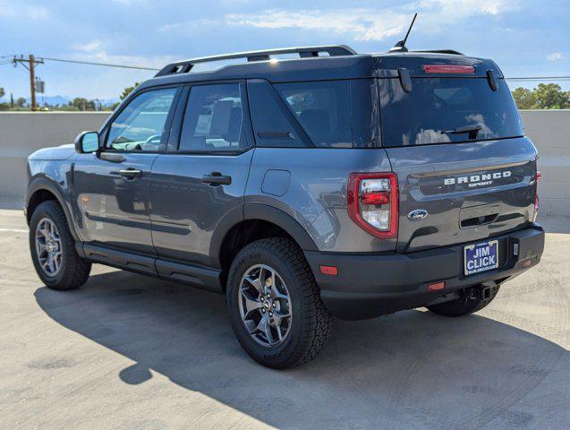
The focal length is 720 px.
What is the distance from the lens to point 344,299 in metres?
3.94

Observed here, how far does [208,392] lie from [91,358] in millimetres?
979

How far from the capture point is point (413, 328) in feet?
16.9

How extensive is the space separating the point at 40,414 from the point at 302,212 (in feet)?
5.71

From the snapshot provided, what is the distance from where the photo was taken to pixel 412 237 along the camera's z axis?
12.8 ft

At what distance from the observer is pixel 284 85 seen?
4.37 meters

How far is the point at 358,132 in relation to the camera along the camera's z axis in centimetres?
390

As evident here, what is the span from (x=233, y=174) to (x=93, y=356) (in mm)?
1471

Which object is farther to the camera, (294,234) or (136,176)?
(136,176)

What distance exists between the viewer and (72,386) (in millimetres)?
4129

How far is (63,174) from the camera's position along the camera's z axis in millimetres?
5988

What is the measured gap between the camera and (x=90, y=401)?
12.9 ft

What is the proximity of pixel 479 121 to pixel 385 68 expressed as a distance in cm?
78

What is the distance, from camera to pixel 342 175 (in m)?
3.84

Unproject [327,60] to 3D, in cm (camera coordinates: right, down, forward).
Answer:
(25, -89, 416)

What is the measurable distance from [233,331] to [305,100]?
5.03 feet

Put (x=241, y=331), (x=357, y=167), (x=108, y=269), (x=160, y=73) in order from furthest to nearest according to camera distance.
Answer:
1. (x=108, y=269)
2. (x=160, y=73)
3. (x=241, y=331)
4. (x=357, y=167)

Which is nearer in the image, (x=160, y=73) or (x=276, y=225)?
(x=276, y=225)

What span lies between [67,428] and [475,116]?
2.89 metres

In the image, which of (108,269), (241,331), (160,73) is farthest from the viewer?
(108,269)

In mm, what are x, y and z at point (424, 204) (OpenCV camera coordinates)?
(753, -55, 3908)

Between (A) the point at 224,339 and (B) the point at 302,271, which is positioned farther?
(A) the point at 224,339

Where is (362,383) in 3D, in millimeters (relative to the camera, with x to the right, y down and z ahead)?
(445, 965, 4145)
